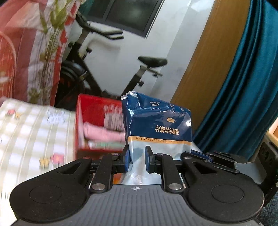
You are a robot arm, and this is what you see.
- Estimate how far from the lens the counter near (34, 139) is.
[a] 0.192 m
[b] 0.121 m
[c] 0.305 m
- c
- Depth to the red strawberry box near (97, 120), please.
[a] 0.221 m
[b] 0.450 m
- b
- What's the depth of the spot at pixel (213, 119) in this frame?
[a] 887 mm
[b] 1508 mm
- a
